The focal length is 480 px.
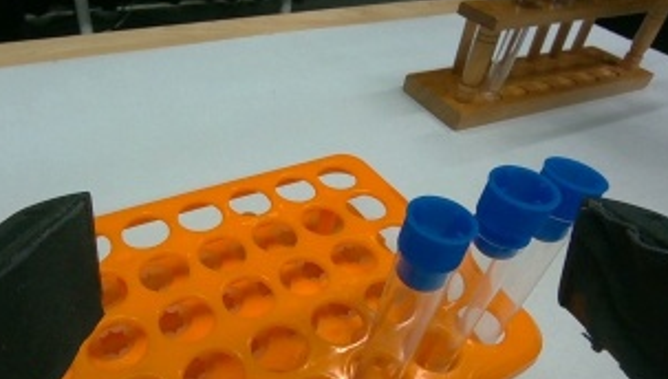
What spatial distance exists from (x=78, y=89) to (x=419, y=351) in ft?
1.039

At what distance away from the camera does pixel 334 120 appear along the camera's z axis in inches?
14.19

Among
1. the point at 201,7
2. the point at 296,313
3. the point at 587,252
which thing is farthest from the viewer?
the point at 201,7

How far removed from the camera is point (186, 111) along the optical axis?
34.1 cm

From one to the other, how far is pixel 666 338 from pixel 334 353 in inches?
3.87

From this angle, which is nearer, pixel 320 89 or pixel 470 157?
pixel 470 157

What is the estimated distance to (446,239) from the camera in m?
0.106

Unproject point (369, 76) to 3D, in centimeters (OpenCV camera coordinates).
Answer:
(3.0, -9.9, 42.6)

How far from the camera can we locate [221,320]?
6.07 inches

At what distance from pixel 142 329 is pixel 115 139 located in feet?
0.631

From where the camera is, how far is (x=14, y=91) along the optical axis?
0.331 meters

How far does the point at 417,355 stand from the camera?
15.9 centimetres

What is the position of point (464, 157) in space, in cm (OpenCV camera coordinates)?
(8.9, -2.2, 34.6)

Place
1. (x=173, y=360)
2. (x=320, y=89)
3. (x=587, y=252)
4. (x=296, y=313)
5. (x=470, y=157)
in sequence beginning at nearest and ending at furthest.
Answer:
(x=587, y=252) → (x=173, y=360) → (x=296, y=313) → (x=470, y=157) → (x=320, y=89)

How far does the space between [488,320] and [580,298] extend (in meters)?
0.081

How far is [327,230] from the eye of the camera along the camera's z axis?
209 mm

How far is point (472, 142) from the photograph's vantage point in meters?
0.363

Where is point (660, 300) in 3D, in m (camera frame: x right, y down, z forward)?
(0.046, 0.016, 0.072)

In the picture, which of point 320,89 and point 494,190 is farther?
point 320,89

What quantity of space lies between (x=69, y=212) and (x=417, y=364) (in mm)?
120

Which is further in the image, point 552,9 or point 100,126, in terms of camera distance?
point 552,9

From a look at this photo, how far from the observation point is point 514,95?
402mm

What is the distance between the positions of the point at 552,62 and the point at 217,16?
1.886 metres
